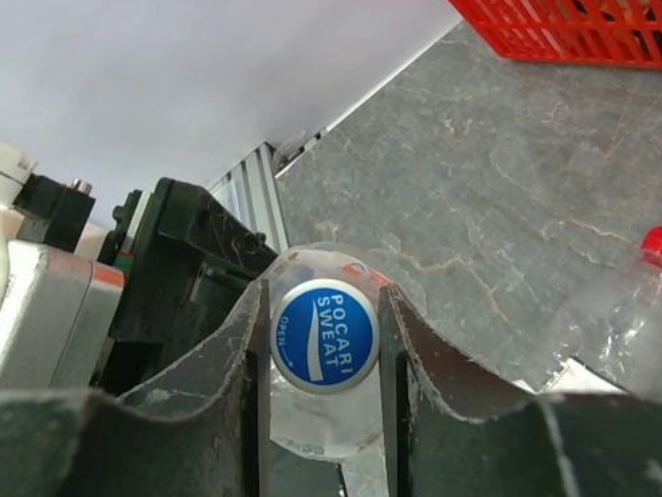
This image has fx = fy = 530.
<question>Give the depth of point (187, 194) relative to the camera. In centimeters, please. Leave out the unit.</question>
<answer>19</answer>
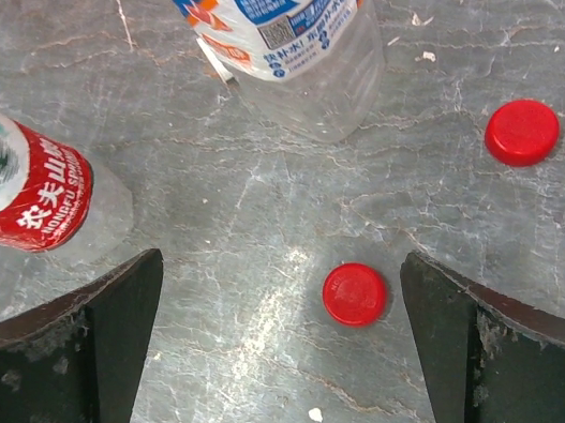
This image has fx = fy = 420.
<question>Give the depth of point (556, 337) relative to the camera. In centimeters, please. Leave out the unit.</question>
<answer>7</answer>
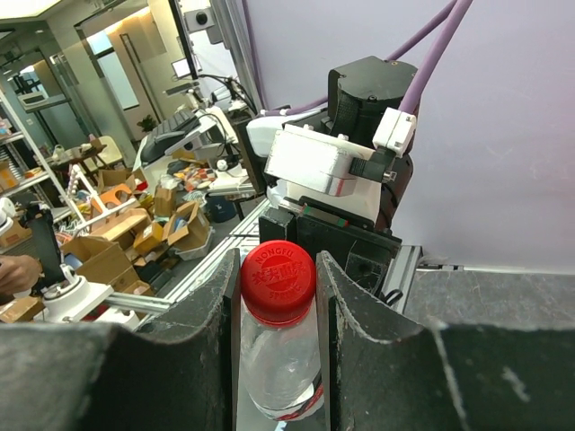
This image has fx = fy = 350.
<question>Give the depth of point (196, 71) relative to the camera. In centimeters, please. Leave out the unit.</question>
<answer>64</answer>
